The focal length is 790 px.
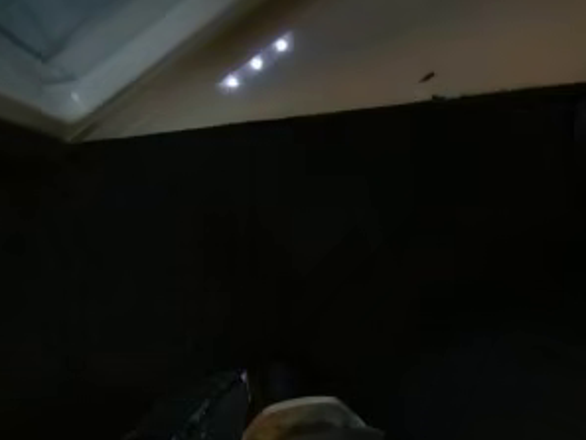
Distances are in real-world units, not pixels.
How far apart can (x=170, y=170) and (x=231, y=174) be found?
0.045 m

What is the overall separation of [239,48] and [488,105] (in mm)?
199

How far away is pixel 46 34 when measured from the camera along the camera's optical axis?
52.3cm

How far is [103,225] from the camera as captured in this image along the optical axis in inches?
24.74

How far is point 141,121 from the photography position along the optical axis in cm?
62.7

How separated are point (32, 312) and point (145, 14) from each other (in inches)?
9.47

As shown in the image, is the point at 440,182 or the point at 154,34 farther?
the point at 440,182

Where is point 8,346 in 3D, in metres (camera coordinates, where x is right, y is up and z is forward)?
(-0.212, -0.097, 0.630)

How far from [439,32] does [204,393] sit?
577 millimetres

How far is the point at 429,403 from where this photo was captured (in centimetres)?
64.0

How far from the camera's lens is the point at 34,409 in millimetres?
632

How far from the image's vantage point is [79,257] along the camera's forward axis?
2.062 feet

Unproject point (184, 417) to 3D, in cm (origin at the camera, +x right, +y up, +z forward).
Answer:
(-1.2, -2.2, 8.8)

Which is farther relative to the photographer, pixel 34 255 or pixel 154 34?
pixel 34 255

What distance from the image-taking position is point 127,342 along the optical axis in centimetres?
63.2

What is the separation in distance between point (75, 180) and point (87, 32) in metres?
0.127

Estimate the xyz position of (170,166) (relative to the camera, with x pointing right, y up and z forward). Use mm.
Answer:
(-90, 38, 629)

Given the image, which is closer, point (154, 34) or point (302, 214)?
point (154, 34)

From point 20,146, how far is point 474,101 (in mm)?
335

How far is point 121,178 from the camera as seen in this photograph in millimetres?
628

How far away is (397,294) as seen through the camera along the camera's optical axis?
2.094ft
